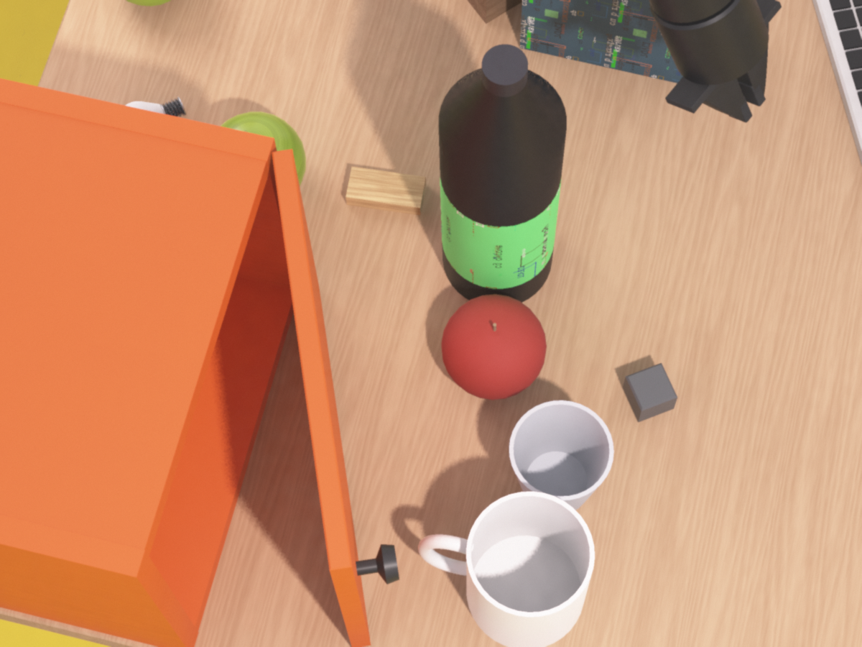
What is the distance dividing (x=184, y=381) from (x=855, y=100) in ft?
2.10

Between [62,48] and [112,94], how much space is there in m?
0.06

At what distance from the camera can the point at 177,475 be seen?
1391mm

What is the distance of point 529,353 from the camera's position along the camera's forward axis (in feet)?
4.51

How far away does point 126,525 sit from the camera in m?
1.14

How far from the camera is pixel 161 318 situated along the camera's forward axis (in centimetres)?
119.3

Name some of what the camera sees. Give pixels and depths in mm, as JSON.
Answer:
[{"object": "mug", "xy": [521, 568], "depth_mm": 1374}]

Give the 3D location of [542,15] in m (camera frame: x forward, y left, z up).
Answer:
(1.482, -0.090, 0.248)

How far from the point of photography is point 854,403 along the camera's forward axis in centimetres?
142.1

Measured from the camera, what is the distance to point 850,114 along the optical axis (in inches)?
59.07

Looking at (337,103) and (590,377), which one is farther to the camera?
(337,103)

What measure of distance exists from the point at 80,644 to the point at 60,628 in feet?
2.08

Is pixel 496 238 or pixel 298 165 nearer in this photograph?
pixel 496 238

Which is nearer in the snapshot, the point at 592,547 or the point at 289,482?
the point at 592,547

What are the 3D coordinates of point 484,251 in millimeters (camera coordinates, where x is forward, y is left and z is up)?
(1355, -39, 53)

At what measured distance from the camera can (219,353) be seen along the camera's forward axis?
4.680ft

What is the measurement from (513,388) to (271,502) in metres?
0.20

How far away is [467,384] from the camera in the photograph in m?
1.38
